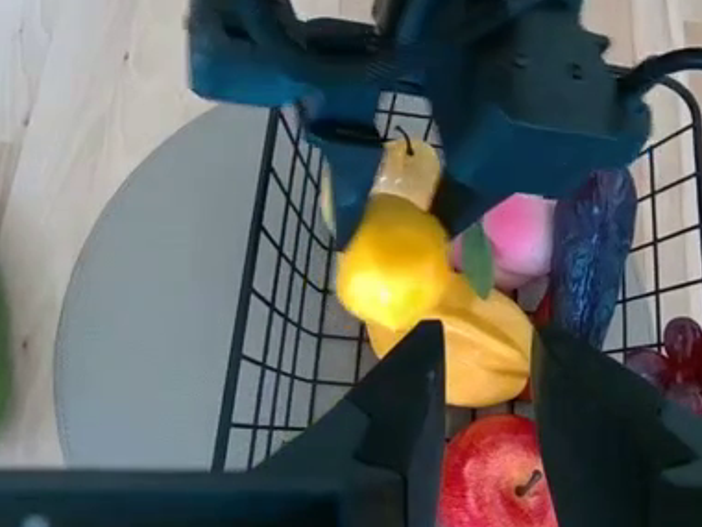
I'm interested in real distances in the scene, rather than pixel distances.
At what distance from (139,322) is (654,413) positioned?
34.3 cm

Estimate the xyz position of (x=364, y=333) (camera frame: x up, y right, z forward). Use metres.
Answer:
(-0.044, 0.010, 0.376)

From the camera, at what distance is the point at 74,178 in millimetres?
396

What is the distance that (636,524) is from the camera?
2.45 inches

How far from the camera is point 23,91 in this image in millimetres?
411

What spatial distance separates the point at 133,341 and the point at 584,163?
28.6cm

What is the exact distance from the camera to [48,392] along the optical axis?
359 mm

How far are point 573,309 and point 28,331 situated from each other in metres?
0.313

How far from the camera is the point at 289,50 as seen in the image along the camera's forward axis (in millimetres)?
164

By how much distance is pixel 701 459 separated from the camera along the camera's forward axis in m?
0.057

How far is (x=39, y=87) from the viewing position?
16.25 inches

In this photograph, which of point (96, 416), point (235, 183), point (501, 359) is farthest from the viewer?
point (235, 183)

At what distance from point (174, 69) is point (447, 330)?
261mm

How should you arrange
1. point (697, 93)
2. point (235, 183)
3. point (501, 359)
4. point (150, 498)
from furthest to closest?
point (697, 93) > point (235, 183) > point (501, 359) > point (150, 498)

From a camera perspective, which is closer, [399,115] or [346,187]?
[346,187]

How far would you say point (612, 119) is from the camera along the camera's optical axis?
0.166 metres

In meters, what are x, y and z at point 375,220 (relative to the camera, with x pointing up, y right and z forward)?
(0.018, 0.011, 0.255)

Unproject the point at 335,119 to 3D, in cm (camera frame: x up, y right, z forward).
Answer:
(5.2, -0.5, 21.6)

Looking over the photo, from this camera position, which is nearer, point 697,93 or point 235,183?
point 235,183

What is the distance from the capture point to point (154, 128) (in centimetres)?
40.9

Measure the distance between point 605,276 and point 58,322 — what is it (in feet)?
1.032

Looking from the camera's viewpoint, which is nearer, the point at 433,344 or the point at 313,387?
the point at 433,344

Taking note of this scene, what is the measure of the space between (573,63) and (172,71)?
12.62 inches
